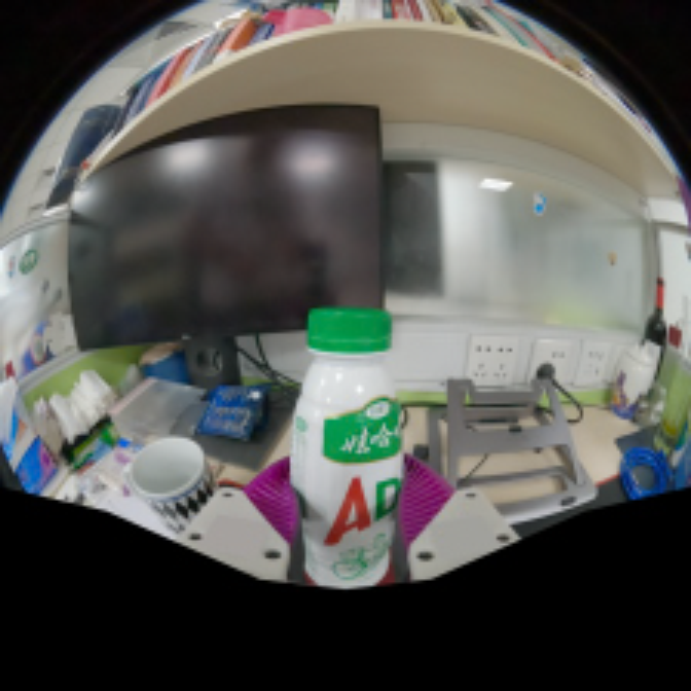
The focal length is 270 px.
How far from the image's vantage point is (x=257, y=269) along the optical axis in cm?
32.6

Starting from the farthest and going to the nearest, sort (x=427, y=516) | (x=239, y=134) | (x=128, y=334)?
(x=128, y=334), (x=239, y=134), (x=427, y=516)

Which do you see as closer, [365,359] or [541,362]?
[365,359]

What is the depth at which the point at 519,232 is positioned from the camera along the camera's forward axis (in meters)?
0.338

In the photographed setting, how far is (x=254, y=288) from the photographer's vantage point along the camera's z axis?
0.333 meters

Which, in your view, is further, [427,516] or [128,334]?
[128,334]

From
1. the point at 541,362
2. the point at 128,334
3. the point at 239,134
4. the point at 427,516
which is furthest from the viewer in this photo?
the point at 541,362

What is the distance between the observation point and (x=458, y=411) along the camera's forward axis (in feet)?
1.043

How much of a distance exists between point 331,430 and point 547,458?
0.369m

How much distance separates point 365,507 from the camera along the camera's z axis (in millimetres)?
93

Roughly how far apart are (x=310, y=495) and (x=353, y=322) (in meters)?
0.071

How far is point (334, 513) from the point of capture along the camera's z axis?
0.093 m

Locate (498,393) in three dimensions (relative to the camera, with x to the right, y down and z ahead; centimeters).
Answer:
(21.5, 7.0, 33.6)

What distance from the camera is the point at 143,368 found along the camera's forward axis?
0.414 m

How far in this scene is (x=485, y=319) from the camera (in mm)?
397

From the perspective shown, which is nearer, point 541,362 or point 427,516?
point 427,516

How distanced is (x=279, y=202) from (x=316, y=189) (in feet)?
0.161

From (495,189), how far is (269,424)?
51.7 centimetres

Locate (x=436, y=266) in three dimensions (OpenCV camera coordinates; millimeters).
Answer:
(138, -119, 390)

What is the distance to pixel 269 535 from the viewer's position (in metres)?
0.067

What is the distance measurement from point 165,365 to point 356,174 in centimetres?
45.5

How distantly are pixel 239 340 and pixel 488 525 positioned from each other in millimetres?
458

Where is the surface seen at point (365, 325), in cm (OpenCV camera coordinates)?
(0.6, -0.6, 9.4)
